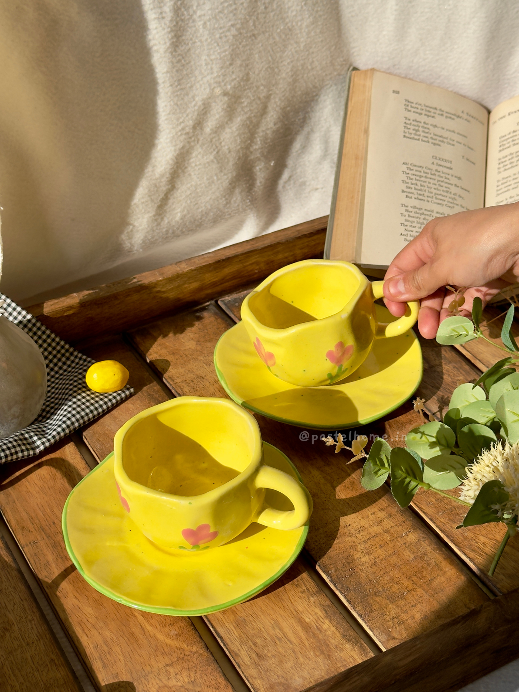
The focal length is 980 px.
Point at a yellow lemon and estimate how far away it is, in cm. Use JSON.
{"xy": [106, 376], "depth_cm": 68.3}
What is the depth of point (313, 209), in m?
0.945
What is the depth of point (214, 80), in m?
0.805
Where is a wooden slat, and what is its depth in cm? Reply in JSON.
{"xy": [338, 508], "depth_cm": 61.1}
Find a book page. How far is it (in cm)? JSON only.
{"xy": [418, 162], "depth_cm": 81.5}
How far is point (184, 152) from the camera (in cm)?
83.3
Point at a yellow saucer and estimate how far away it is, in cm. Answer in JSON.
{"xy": [171, 571], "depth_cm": 55.3}
